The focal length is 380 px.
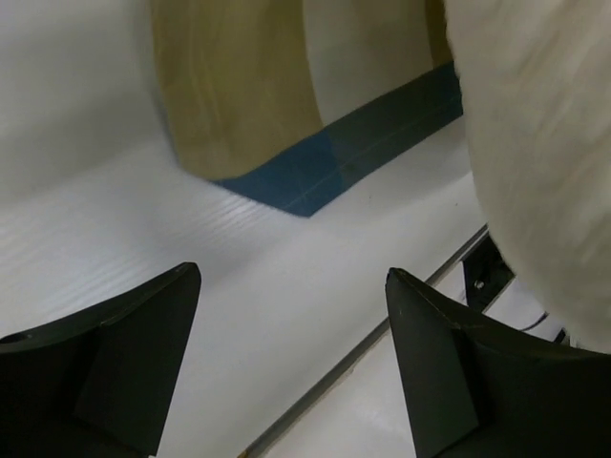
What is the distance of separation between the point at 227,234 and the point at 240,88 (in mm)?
93

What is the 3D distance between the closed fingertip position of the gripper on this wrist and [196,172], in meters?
0.11

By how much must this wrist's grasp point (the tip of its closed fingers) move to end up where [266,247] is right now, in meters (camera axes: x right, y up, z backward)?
(-0.022, 0.006, -0.124)

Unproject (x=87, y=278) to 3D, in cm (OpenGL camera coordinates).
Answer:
(-12.0, -2.5, -20.5)

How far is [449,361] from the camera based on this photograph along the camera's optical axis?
8.5 cm

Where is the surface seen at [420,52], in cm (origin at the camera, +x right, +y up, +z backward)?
(9.9, 15.4, -32.0)

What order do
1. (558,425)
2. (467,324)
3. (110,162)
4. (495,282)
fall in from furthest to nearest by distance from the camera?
(495,282) → (110,162) → (467,324) → (558,425)

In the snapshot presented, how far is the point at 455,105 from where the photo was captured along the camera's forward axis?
0.37 metres

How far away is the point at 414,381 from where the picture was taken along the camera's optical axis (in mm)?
111

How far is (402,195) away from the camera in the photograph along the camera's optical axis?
0.35 meters

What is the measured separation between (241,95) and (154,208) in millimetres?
87

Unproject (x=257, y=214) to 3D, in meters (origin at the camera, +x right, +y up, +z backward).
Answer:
(-0.034, 0.013, -0.262)

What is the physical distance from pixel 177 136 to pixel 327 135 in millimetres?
113

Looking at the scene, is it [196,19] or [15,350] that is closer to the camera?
[15,350]

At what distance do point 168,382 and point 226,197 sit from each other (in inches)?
5.66

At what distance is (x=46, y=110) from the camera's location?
0.18 meters

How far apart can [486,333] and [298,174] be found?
208 mm

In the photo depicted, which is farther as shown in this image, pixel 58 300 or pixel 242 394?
pixel 242 394

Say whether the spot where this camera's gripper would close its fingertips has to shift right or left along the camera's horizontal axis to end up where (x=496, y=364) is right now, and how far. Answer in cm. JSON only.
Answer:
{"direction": "right", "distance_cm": 3.9}

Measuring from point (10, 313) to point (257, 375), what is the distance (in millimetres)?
174

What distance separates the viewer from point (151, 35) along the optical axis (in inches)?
7.66

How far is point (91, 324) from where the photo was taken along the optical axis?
8.5cm

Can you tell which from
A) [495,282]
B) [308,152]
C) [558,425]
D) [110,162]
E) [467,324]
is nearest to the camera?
[558,425]

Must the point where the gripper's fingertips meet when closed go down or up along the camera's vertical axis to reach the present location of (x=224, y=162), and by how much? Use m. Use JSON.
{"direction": "up", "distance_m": 0.061}

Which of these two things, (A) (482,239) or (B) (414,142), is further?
(A) (482,239)

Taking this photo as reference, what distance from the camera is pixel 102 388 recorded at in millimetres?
81

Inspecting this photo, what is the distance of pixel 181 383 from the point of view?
259 millimetres
